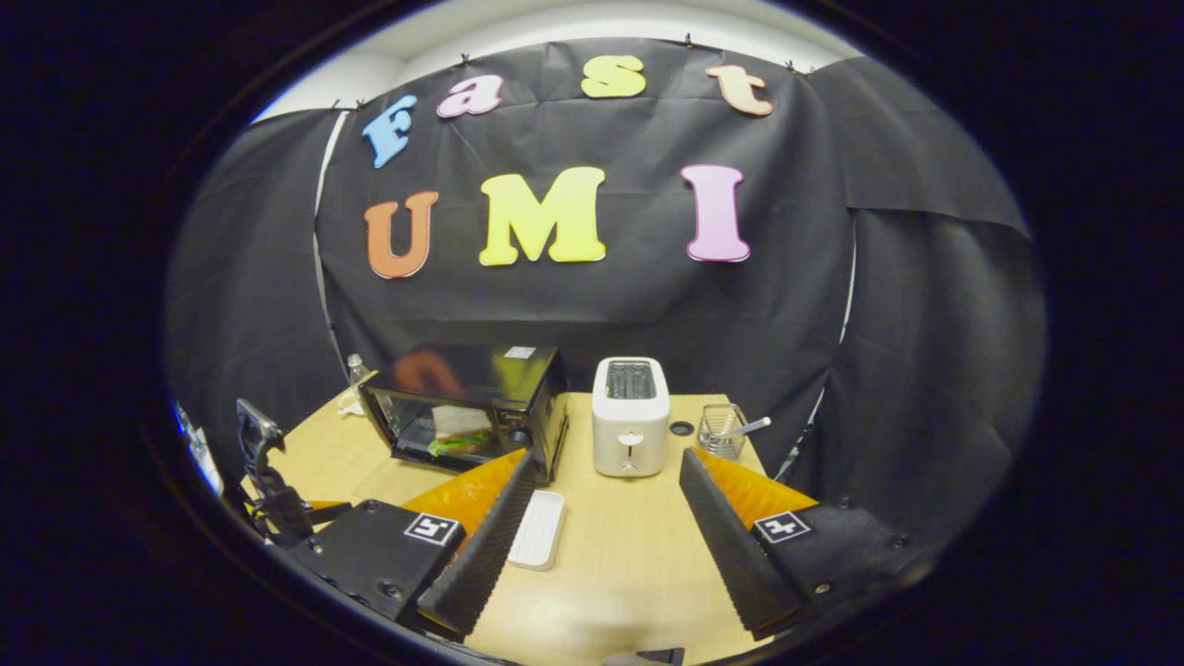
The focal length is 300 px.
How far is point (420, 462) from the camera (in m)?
0.417
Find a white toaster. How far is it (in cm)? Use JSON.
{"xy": [631, 396], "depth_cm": 43.0}
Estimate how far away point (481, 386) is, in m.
0.409
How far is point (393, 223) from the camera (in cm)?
71.6
